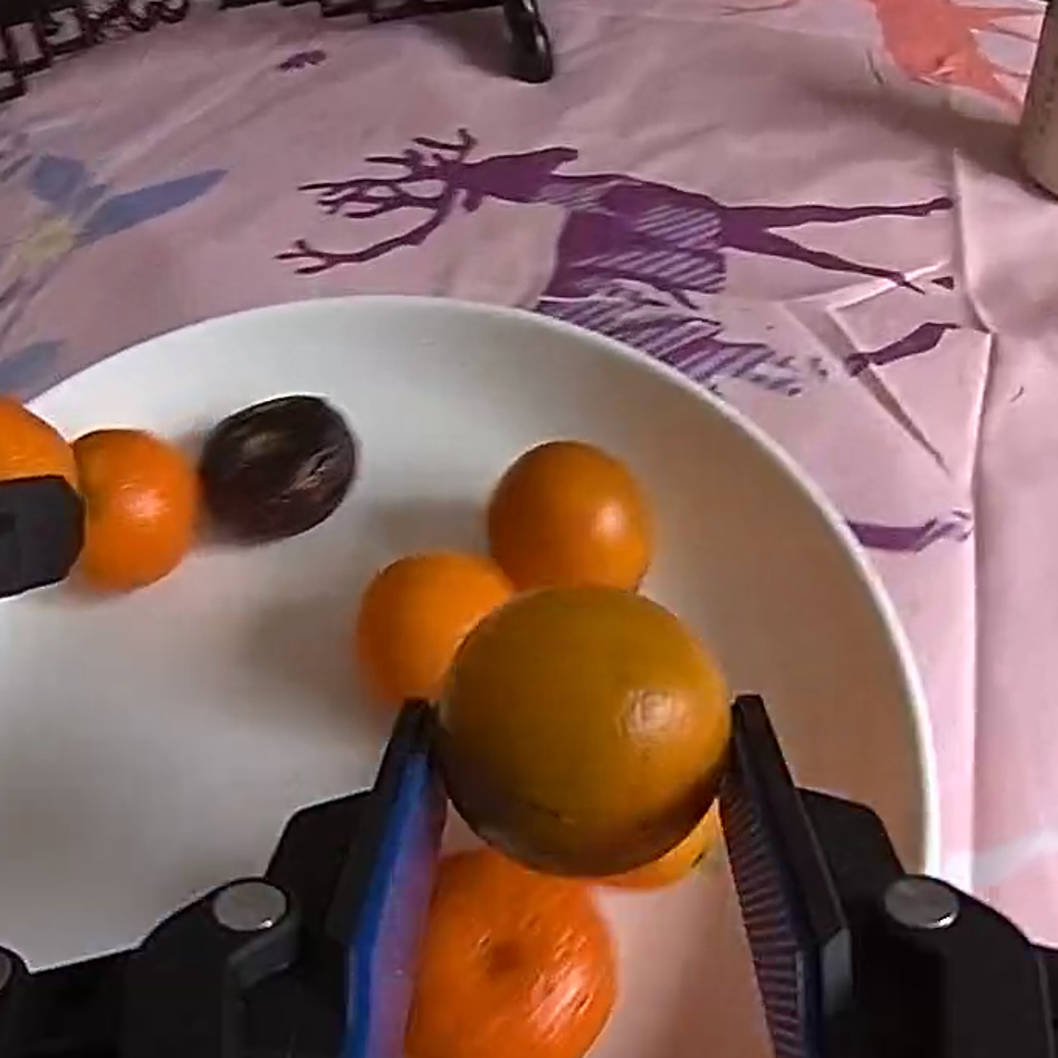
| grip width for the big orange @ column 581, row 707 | 33 mm |
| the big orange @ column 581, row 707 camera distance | 104 mm |
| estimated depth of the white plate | 196 mm |
